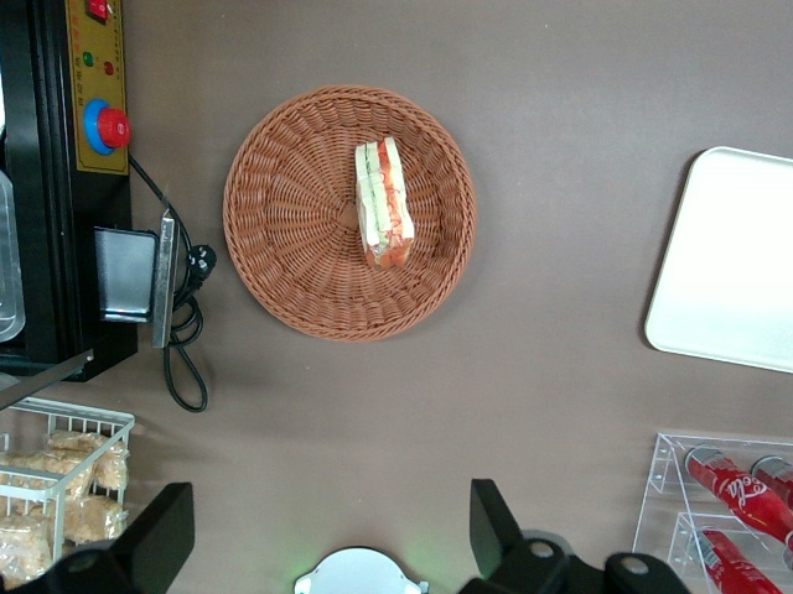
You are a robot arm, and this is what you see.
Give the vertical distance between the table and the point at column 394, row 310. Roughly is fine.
roughly 4 cm

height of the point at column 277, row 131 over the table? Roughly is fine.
roughly 4 cm

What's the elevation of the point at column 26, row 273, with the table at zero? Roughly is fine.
roughly 14 cm

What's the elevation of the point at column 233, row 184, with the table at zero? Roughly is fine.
roughly 5 cm

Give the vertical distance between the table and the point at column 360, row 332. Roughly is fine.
roughly 6 cm

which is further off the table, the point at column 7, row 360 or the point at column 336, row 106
the point at column 7, row 360

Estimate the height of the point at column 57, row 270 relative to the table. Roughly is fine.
roughly 13 cm

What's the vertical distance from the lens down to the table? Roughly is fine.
roughly 62 cm

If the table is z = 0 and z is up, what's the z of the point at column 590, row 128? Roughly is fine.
roughly 0 cm

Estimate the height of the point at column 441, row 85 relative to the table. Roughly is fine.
roughly 0 cm

